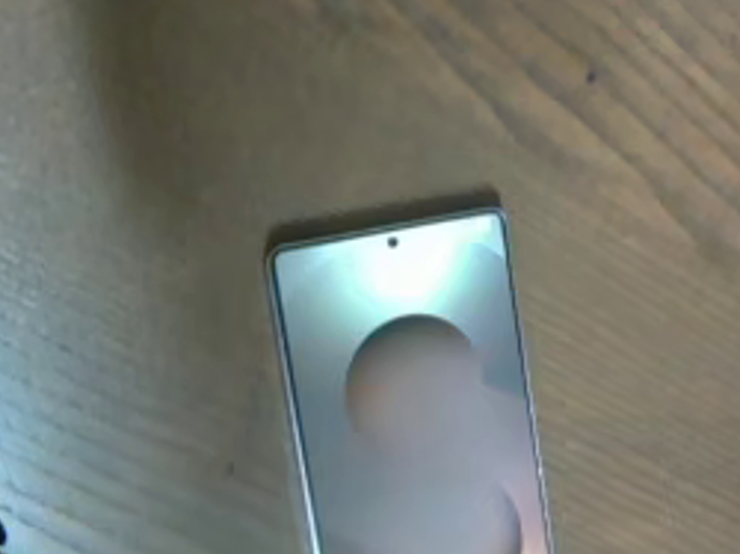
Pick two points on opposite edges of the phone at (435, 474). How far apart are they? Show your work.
True span: about 7.6 cm
Edge pixels: (307, 493), (538, 459)
Span in the image = sqrt((538 - 307)^2 + (493 - 459)^2) = 233 px
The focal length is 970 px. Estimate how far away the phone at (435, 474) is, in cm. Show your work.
Depth = focal length * true span / span in the image = 970 * 7.6 / 233 = 31.6 cm
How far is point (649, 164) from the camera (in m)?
0.35
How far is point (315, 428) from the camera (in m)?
0.29
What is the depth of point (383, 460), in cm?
29.7
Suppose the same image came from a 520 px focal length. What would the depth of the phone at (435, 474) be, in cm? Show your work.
Depth = focal length * true span / span in the image = 520 * 7.6 / 233 = 17.0 cm
